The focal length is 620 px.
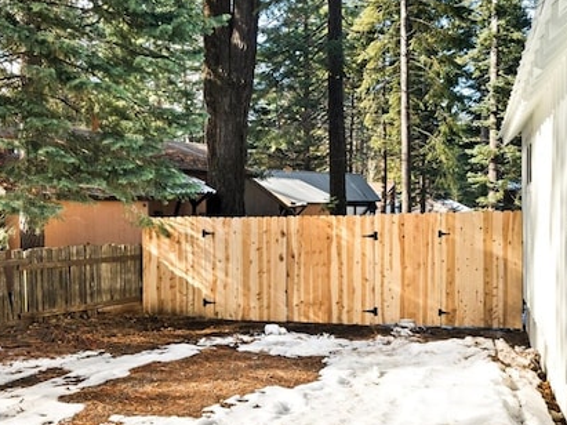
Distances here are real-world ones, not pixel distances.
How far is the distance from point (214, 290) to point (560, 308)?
574 cm

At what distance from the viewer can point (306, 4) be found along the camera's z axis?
2098cm

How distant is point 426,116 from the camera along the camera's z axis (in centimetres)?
2542

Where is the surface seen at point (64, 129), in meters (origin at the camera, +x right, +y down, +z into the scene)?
(-3.04, -1.16, 8.38)

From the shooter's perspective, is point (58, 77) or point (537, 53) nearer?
point (537, 53)

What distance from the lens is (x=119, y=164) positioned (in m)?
8.98

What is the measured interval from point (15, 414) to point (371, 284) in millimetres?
5546

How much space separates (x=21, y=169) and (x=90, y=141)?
1150 mm

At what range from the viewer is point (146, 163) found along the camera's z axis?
9.71m

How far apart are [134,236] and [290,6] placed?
10.2 metres

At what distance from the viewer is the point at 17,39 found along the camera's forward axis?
7964mm

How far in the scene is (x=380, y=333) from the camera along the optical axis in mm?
8543

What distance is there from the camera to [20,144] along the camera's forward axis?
830 centimetres

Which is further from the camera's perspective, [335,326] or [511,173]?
[511,173]

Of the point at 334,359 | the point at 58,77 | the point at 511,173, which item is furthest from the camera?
the point at 511,173

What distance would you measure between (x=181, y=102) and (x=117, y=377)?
591 cm

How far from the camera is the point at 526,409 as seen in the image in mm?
5023

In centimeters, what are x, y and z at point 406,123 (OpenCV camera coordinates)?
(352, -257, 1845)

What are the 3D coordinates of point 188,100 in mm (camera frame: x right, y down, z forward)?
(-1564, -1841, 10097)

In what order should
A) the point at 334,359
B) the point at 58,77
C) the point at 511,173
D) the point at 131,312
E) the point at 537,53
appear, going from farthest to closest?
the point at 511,173 > the point at 131,312 > the point at 58,77 > the point at 334,359 > the point at 537,53

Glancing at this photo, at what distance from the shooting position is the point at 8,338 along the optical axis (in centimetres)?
788

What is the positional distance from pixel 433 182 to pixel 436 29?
9.80m

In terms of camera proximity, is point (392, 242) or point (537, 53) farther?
point (392, 242)
